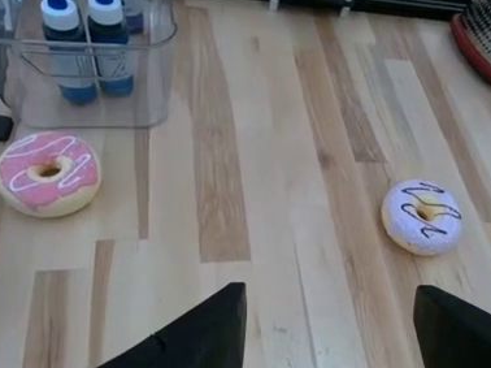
### Would sliding the white donut at (420,210) leftward in the image start closing the horizontal gap to the pink donut at (48,170)?
yes

### Relative to the pink donut at (48,170), does the gripper go toward or away from it when sliding slightly right in the camera's view?
away from

### If the arm is centered on the white donut at (420,210) and needs to be centered on the bottle at (72,65), does it move left or right in the camera view?
left

### Gripper shoves the bottle at (72,65) sideways, camera view: which way does it go, left or right?
left

